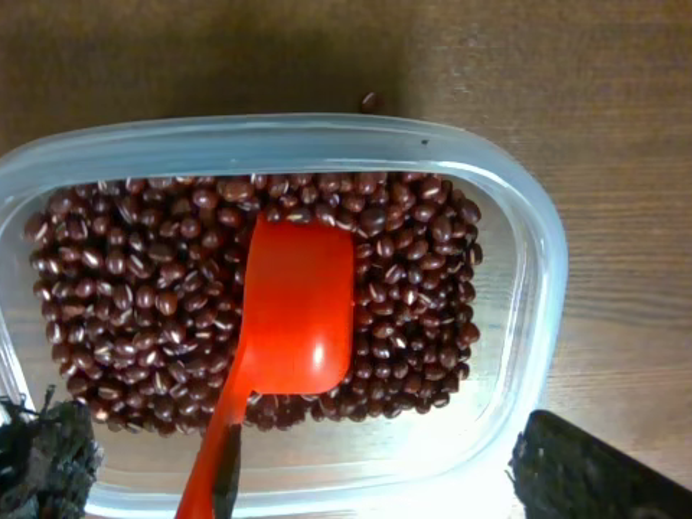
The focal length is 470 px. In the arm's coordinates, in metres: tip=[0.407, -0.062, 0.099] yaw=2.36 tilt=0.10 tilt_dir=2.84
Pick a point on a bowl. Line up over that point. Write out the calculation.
Bowl: pixel (433, 467)
Where the gripper would land: (300, 335)
Error right in the picture ≈ 0.044 m
Error up in the picture ≈ -0.052 m
Picture right, in the arm's axes = (cos(yaw), sin(yaw)) = (cos(2.36), sin(2.36)) = (-0.710, 0.704)
Picture up, in the arm's axes = (-sin(yaw), cos(yaw)) = (-0.704, -0.710)
Move = error right × picture right + error up × picture up = 0.044 × (-0.710, 0.704) + (-0.052) × (-0.704, -0.710) = (0.005, 0.068) m
Goal = tip + move = (0.407, -0.062) + (0.005, 0.068) = (0.412, 0.006) m
Distance to move = √(0.005² + 0.068²) = 0.068 m
Lined up before the move (within 0.02 m)? 0.068 ≥ 0.02, so no
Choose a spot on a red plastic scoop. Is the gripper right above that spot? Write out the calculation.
Red plastic scoop: pixel (291, 361)
Where the gripper would land: (300, 335)
Error right in the picture ≈ -0.002 m
Error up in the picture ≈ -0.008 m
Picture right, in the arm's axes = (cos(yaw), sin(yaw)) = (cos(2.36), sin(2.36)) = (-0.710, 0.704)
Picture up, in the arm's axes = (-sin(yaw), cos(yaw)) = (-0.704, -0.710)
Move = error right × picture right + error up × picture up = -0.002 × (-0.710, 0.704) + (-0.008) × (-0.704, -0.710) = (0.007, 0.004) m
Goal = tip + move = (0.407, -0.062) + (0.007, 0.004) = (0.414, -0.058) m
Distance to move = √(0.007² + 0.004²) = 0.008 m
Lined up (within 0.02 m)? 0.008 < 0.02, so yes
